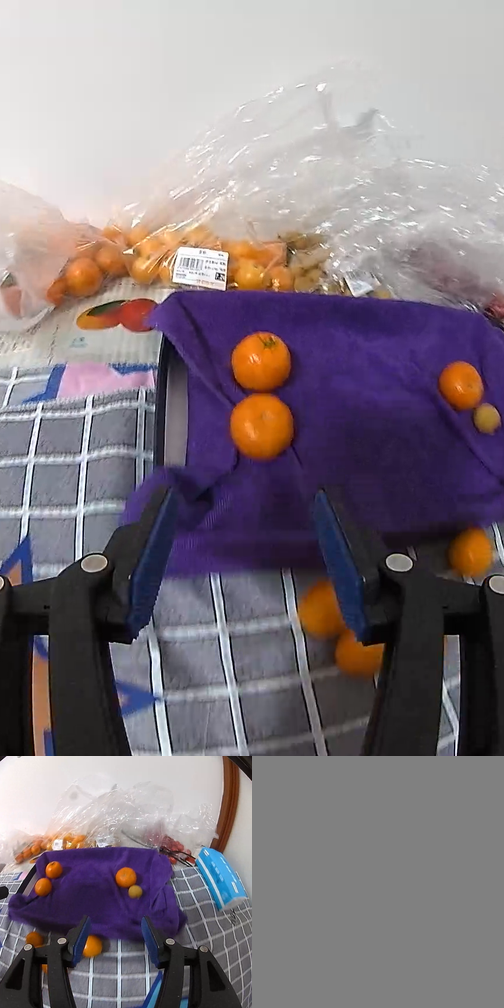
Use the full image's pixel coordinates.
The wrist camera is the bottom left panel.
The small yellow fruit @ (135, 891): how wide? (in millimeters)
Approximately 27 millimeters.
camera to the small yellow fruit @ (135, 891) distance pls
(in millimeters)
Somewhere near 216 millimeters.
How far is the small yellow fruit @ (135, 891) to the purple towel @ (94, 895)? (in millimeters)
Best guess: 80 millimeters.
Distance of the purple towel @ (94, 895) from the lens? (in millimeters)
That's 234 millimeters.
